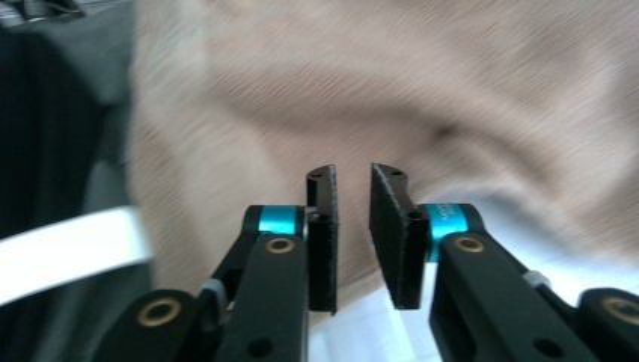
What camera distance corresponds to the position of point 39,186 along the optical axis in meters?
0.196

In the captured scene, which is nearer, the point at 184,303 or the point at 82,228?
the point at 184,303

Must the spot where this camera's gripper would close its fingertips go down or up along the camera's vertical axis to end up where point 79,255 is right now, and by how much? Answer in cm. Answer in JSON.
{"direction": "down", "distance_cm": 3.6}

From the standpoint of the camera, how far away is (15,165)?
0.623 ft

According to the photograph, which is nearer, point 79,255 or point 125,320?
point 125,320

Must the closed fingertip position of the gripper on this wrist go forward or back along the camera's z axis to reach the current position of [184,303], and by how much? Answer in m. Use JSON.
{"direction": "back", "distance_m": 0.057}

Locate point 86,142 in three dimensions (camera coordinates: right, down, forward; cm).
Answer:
(-16.6, -2.7, 23.2)

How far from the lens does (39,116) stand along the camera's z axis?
21.2 centimetres

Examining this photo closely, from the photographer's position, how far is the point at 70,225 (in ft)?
0.623

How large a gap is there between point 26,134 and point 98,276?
98 mm

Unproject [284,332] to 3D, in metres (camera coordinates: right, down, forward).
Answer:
(-0.005, 0.023, 0.050)

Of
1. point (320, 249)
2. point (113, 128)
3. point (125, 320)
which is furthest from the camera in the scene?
point (113, 128)

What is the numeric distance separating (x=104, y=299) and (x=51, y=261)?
38mm

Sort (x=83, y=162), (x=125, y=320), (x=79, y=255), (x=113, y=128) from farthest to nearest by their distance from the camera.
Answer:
(x=113, y=128) > (x=83, y=162) > (x=79, y=255) > (x=125, y=320)

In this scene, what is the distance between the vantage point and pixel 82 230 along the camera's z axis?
189 mm

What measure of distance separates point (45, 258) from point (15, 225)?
2.6cm

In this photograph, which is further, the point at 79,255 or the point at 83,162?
the point at 83,162

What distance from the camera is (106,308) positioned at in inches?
7.86

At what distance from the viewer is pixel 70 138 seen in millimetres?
223

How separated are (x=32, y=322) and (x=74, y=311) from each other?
1.8cm

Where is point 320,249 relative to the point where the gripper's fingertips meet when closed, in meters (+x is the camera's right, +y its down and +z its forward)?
(-0.009, 0.010, -0.032)

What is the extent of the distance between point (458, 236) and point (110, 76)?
0.302m

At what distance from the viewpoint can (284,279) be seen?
0.061 m

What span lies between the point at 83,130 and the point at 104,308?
12.6 centimetres

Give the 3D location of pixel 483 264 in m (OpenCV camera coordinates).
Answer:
(0.032, 0.016, 0.063)

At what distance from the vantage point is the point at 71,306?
0.624 ft

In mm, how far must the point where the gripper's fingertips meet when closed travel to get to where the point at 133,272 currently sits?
170
